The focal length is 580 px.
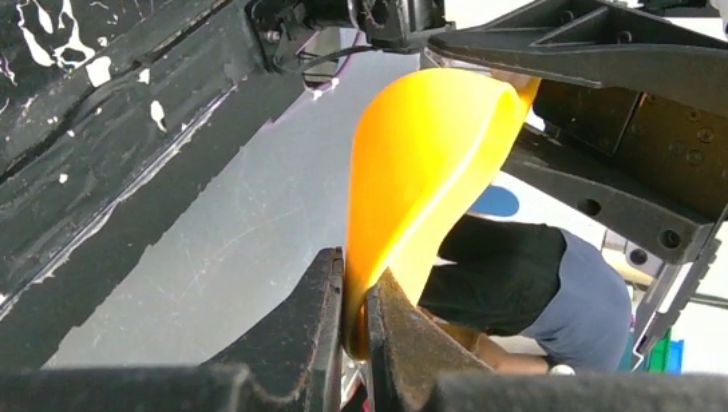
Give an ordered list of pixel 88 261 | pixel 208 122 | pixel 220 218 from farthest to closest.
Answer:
pixel 220 218
pixel 208 122
pixel 88 261

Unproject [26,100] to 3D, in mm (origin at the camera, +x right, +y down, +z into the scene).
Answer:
(-206, -64, 347)

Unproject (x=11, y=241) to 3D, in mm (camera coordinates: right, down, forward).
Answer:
(-220, 22, 358)

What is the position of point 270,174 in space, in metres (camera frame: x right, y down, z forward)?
(-0.094, -0.032, 0.587)

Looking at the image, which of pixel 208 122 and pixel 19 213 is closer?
pixel 19 213

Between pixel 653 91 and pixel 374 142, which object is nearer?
pixel 374 142

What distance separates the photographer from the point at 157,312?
47.8 cm

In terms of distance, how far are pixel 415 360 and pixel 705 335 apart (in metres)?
3.431

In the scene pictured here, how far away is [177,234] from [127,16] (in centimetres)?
17.8

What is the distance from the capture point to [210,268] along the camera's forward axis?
530 millimetres

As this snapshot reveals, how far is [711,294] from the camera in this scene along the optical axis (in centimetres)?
307.0

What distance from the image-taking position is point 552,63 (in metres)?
0.216

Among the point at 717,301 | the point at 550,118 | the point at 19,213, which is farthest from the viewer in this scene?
the point at 717,301

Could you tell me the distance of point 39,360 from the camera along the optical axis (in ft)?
1.271

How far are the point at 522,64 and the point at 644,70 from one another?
4.3 cm

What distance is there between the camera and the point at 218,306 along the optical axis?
551 mm

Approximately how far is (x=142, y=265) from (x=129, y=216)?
4.5 cm

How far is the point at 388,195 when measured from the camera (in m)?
0.130

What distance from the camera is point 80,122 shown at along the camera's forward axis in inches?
15.30

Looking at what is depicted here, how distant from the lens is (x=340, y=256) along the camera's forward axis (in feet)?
0.439

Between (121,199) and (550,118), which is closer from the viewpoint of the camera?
(550,118)

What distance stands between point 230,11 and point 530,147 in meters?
0.342

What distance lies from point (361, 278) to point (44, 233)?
33.1 centimetres
